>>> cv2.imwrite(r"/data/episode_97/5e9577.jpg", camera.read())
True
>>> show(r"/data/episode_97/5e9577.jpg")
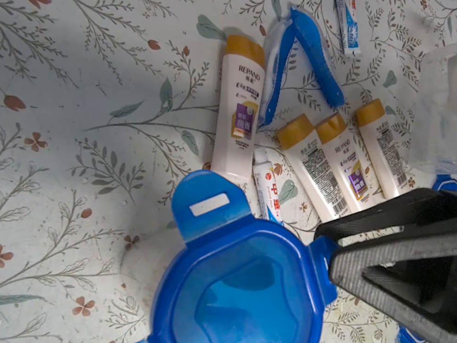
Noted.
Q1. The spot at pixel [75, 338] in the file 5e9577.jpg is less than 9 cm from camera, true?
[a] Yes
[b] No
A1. b

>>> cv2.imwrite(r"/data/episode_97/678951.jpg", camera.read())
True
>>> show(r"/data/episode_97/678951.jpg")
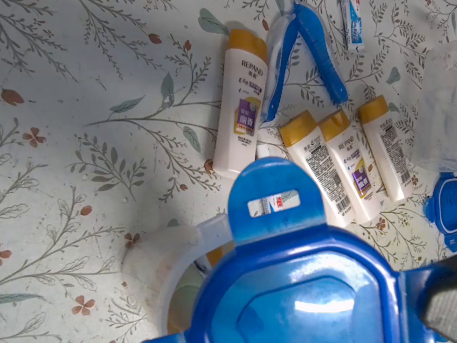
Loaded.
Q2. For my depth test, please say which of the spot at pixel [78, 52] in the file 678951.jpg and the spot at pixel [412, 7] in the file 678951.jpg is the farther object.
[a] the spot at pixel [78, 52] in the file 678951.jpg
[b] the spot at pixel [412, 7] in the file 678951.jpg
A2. b

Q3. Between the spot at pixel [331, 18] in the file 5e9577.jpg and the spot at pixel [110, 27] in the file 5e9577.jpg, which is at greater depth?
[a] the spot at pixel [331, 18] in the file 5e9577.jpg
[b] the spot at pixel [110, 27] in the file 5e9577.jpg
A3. a

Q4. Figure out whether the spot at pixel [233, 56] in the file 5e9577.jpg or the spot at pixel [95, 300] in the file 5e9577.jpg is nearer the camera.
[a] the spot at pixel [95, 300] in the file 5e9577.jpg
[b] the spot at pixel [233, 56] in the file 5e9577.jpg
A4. a

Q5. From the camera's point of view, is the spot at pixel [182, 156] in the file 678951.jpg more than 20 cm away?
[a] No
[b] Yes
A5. b

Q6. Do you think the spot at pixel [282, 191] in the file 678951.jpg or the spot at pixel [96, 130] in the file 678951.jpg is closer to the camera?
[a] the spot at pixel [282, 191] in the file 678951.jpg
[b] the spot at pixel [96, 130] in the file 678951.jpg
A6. a

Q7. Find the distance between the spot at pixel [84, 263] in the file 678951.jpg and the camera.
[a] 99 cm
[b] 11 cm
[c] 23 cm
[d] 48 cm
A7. c

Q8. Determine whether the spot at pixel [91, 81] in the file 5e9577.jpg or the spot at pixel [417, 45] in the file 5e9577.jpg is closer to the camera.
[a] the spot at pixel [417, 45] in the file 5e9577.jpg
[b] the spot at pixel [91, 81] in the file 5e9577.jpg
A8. b

